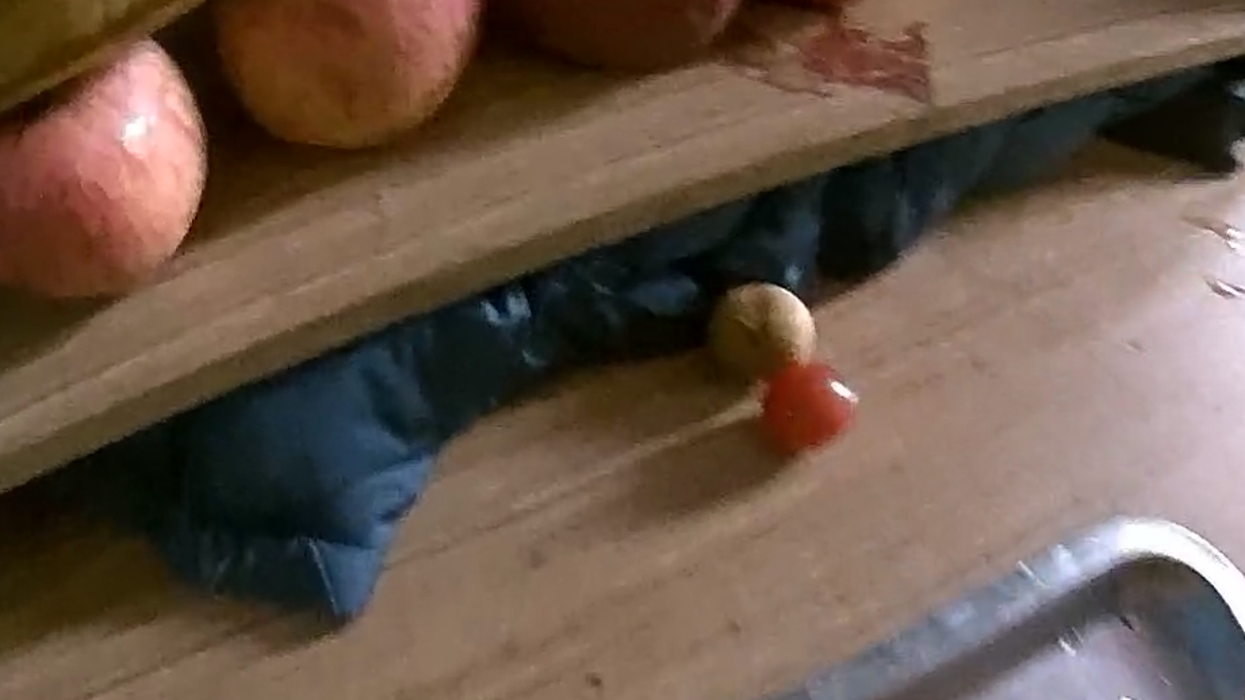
Q: Is the small red cherry tomato at (808,405) less than 1 cm wide?
[a] No
[b] Yes
A: a
Q: Direction check: does moving the small red cherry tomato at (808,405) to the orange-yellow apple at (349,38) mean going left or right in the image?
[a] left
[b] right
A: a
Q: Assuming the orange-yellow apple at (349,38) stays put, should the small red cherry tomato at (808,405) be carried down or up in the picture to reach it?
[a] up
[b] down
A: a
